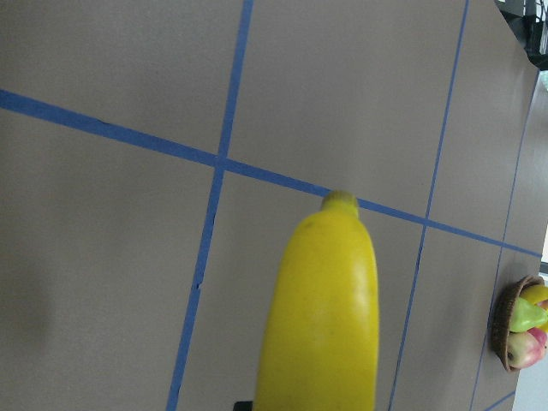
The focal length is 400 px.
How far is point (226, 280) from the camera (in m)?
0.351
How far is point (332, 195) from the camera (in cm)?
17.0
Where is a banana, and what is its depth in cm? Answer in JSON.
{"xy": [320, 340], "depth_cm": 11.2}
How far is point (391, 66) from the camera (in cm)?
48.4
